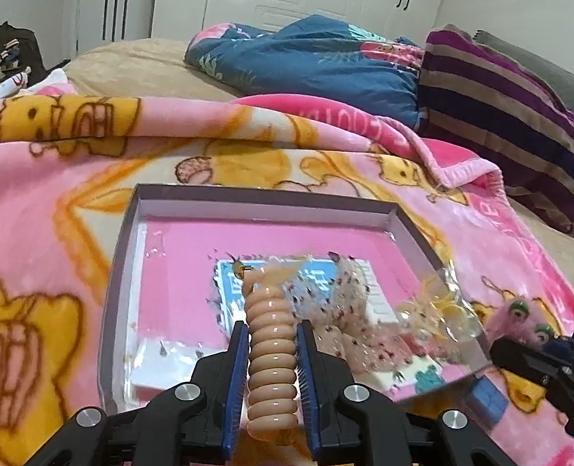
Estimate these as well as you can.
which nearer point (25, 260) vs point (381, 28): point (25, 260)
viewer distance to point (396, 17): 222.8 cm
point (188, 326) observed depth: 22.5 cm
